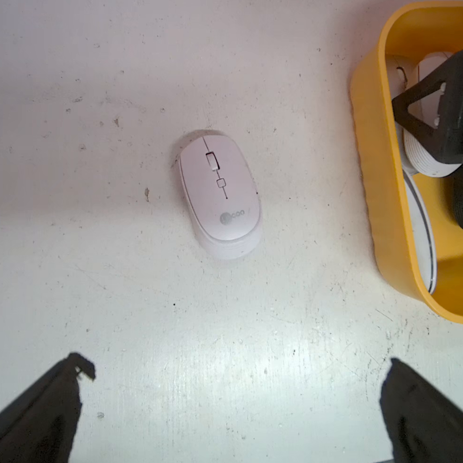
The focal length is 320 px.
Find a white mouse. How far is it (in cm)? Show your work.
Position in the image: (217, 181)
Edges: (205, 135), (238, 257)
Apparent span = √((238 − 205)² + (257 − 135)²) = 126 px
Real span ≈ 9.8 cm
Depth = focal length × real span / apparent span = 320 × 9.8 / 126 = 24.9 cm
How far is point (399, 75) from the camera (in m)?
0.302
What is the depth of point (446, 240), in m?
0.314
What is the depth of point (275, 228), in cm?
28.7
